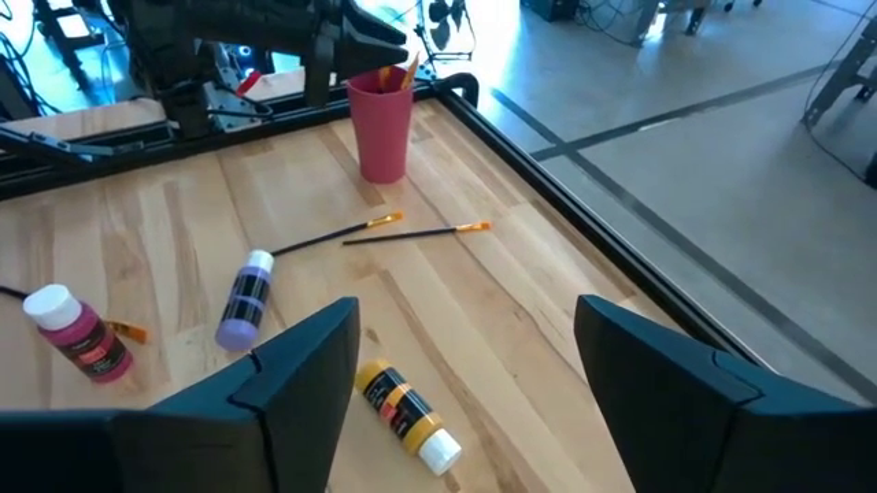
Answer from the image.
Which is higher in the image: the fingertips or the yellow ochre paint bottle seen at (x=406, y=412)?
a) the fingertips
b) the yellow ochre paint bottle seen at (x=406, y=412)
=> a
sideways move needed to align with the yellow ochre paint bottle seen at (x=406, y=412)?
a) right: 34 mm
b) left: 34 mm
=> b
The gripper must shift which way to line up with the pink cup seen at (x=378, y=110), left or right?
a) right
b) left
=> b
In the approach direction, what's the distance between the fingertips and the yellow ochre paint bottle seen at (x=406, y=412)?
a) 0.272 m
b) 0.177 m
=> b
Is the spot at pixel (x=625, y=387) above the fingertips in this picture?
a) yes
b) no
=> b
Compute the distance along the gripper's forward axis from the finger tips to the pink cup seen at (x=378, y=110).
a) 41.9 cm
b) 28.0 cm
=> a
